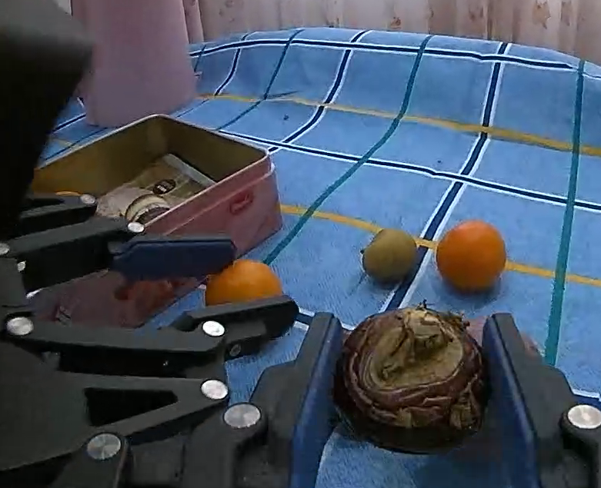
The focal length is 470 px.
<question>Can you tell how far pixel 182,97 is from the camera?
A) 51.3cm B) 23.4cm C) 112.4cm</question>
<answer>A</answer>
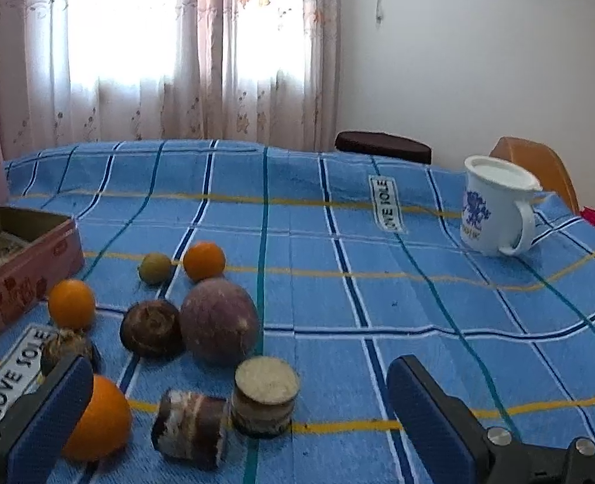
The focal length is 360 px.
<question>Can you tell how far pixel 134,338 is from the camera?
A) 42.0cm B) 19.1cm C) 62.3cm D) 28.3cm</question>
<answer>B</answer>
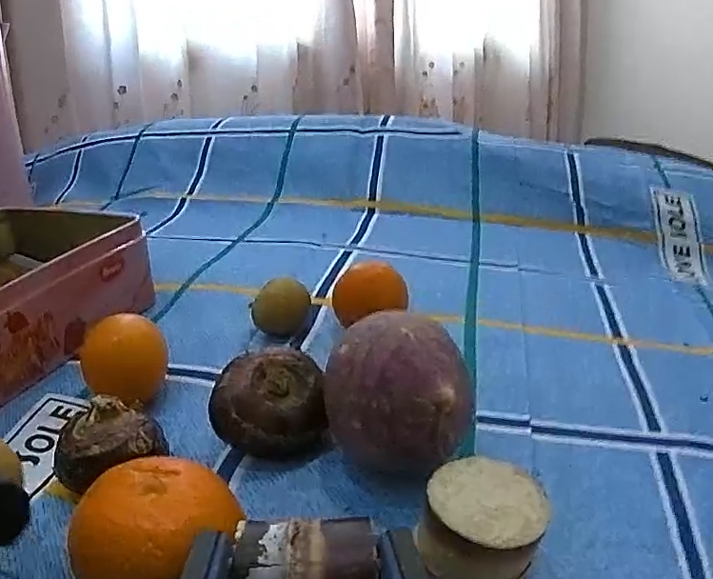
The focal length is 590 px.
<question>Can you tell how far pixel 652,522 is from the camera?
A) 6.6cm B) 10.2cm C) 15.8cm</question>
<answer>C</answer>
